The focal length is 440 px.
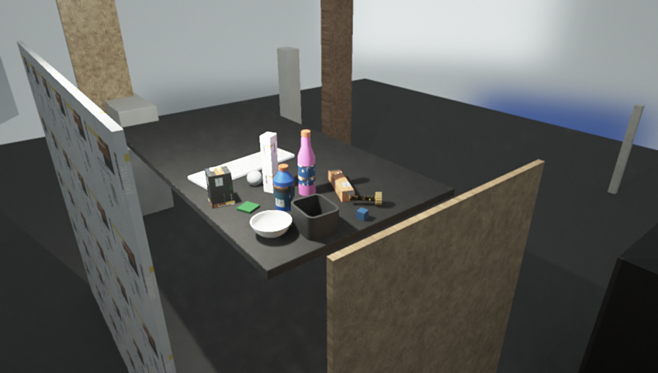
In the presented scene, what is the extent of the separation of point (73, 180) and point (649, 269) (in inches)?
79.09

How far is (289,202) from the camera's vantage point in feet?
4.728

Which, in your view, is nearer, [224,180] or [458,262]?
[458,262]

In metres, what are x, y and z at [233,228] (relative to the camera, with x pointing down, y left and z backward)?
(0.131, 0.297, -1.353)

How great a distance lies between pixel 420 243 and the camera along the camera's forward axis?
3.413 feet

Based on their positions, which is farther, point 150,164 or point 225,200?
point 150,164

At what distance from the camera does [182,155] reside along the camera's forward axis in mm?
1902

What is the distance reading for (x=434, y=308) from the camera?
120.0 centimetres

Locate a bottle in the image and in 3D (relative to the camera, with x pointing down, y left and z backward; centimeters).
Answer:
(306, 166), at (-6.8, 7.6, -150.3)

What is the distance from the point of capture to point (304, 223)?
50.53 inches

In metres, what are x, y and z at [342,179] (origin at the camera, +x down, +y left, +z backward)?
(-0.024, -0.049, -1.581)

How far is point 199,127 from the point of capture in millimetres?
2249

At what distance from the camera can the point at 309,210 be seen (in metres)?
1.401

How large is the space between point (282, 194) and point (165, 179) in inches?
22.43

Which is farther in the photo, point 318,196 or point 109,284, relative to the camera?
point 109,284

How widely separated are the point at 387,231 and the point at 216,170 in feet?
2.387

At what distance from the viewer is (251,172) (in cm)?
160.6

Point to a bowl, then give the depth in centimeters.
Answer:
(271, 223), 136.2 centimeters

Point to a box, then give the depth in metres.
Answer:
(341, 185), 1.540 metres

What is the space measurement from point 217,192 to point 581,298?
2093mm
